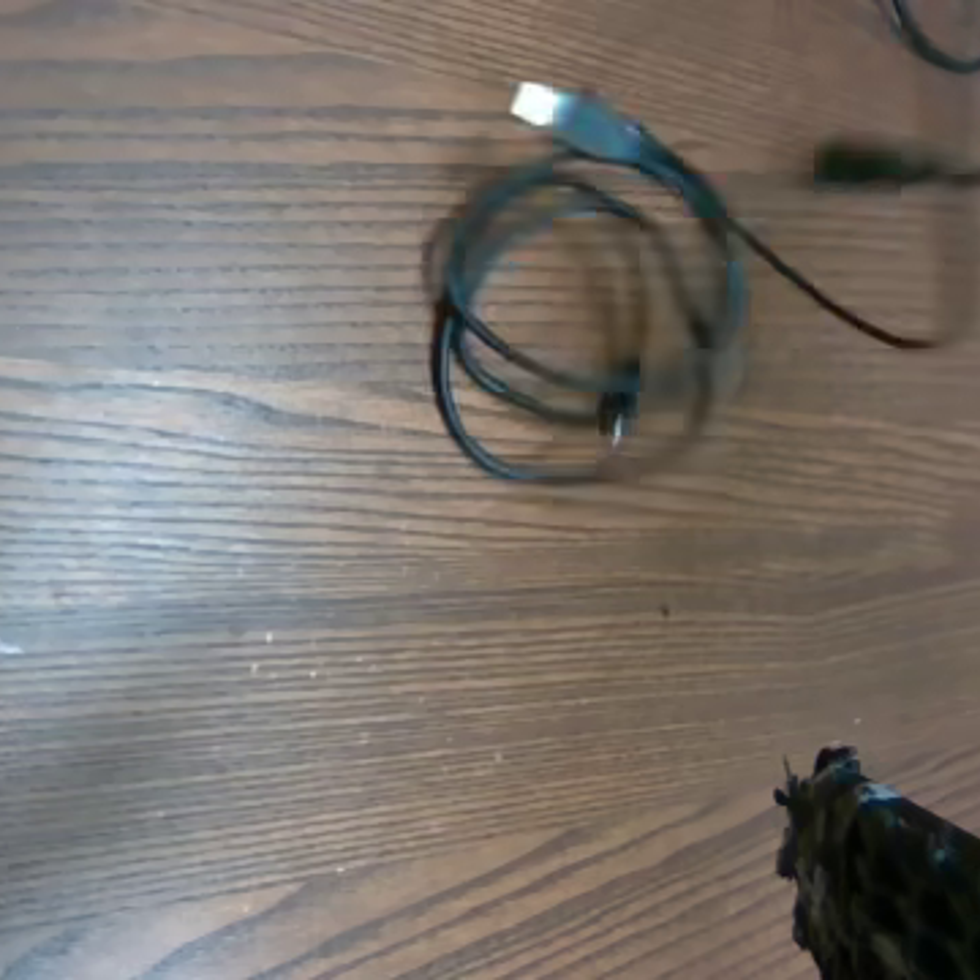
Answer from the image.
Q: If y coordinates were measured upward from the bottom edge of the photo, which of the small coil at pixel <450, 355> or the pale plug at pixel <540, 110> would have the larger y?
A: the pale plug
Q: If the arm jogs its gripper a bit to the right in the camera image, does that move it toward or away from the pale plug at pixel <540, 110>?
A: toward
